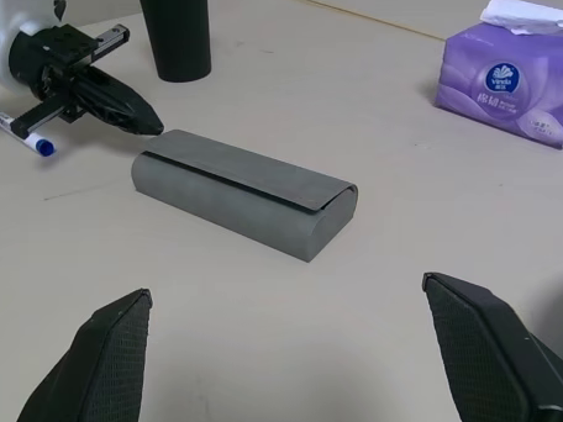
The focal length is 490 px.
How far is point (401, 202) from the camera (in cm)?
33.8
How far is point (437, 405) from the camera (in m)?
0.22
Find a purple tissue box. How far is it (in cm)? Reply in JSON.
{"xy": [541, 73], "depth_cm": 36.0}
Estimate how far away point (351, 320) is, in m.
0.26
